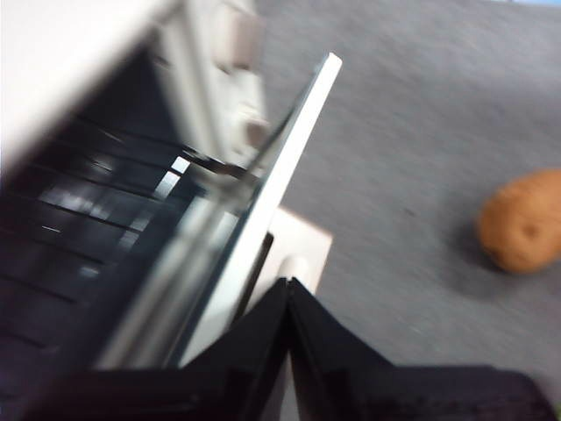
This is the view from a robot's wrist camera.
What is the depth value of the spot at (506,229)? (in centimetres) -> 27.7 centimetres
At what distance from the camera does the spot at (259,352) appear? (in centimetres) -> 8.5 centimetres
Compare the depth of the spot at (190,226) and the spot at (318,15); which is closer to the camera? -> The spot at (190,226)
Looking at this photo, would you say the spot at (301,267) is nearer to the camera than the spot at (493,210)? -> Yep
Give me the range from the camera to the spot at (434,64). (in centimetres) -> 44.0 centimetres
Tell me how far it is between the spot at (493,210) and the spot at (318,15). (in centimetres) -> 35.0 centimetres
